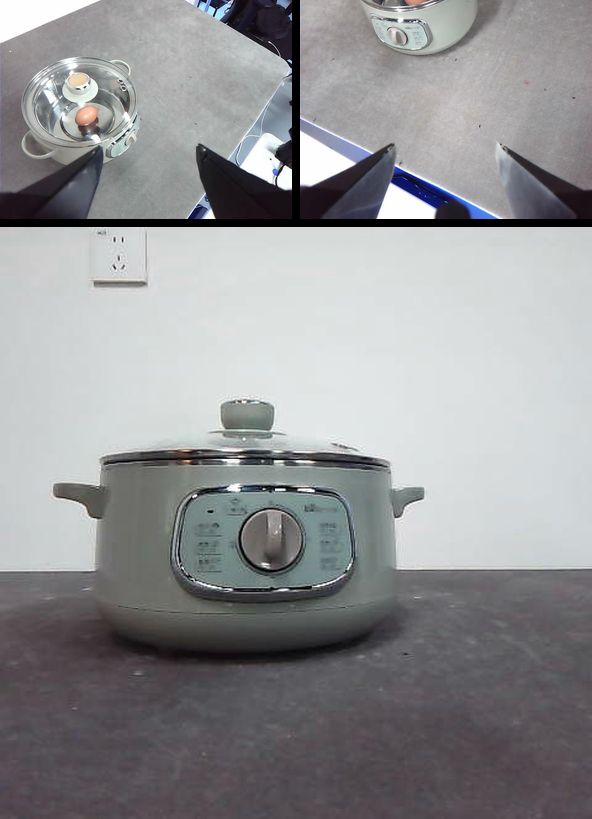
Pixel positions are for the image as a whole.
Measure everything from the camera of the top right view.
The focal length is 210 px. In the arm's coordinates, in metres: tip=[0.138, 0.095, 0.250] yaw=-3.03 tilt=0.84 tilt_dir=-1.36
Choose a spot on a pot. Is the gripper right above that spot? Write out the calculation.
Pot: pixel (446, 25)
Where the gripper would land: (462, 187)
Gap right in the image ≈ -0.024 m
Gap up in the image ≈ 0.280 m
Image right, in the arm's axes = (cos(yaw), sin(yaw)) = (cos(-3.03), sin(-3.03)) = (-0.994, -0.111)
Image up, in the arm's axes = (-sin(yaw), cos(yaw)) = (0.111, -0.994)
Move = gap right * image right + gap up * image up = -0.024 * (-0.994, -0.111) + 0.280 * (0.111, -0.994) = (0.055, -0.276) m
Target = tip + move = (0.138, 0.095) + (0.055, -0.276) = (0.193, -0.181) m
Length of the move = sqrt(0.055^2 + (-0.276)^2) = 0.281 m
Lined up (within 0.02 m)? 0.281 >= 0.02, so no
